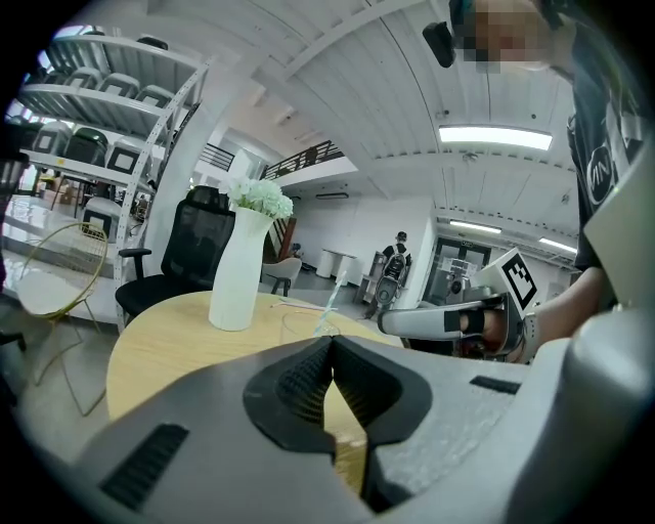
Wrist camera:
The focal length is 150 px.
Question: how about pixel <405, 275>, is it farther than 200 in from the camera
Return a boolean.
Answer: false

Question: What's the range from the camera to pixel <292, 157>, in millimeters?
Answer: 4887 mm

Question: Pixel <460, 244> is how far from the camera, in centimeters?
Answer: 446.8 cm

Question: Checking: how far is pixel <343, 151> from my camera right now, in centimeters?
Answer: 229.5 cm

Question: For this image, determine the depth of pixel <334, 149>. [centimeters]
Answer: 364.7 cm

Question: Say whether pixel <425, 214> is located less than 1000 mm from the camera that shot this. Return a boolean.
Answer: false

